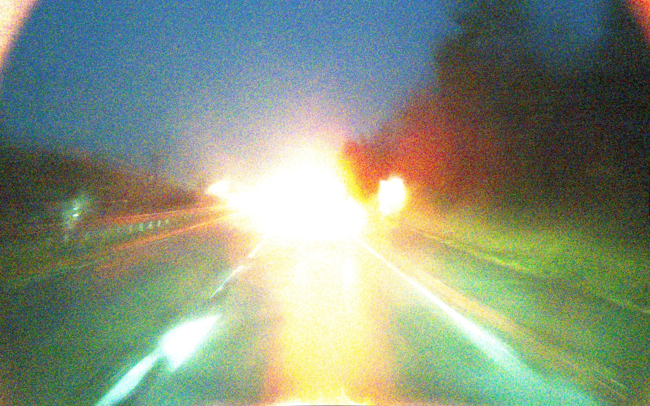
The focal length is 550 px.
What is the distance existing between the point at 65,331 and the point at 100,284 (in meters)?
3.38

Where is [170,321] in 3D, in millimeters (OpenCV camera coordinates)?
(-1953, 1417, 6682)

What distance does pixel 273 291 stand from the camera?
8768 millimetres

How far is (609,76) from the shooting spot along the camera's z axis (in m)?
18.8

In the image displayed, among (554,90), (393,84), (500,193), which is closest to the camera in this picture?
(554,90)

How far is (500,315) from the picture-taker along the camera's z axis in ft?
22.7

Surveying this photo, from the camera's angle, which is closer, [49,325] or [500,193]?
[49,325]

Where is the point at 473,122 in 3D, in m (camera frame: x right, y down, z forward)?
(7.94, -4.09, 30.42)

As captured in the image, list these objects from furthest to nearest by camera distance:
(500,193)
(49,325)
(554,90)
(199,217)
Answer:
(199,217) → (500,193) → (554,90) → (49,325)

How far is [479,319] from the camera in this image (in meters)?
7.03

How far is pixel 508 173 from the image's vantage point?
931 inches

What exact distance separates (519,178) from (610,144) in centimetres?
513

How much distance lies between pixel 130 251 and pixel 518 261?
10184 mm

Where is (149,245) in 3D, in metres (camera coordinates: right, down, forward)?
(-5.64, 1.37, 17.09)

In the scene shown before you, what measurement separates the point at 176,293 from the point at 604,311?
6.17 meters

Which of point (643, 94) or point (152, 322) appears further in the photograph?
point (643, 94)

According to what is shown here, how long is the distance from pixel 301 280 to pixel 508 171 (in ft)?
52.6

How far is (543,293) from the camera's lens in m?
8.15

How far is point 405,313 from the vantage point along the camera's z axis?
7382mm

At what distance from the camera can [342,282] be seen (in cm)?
977

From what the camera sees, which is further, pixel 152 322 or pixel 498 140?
pixel 498 140

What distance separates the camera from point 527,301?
7.53 m

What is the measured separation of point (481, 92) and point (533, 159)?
528cm
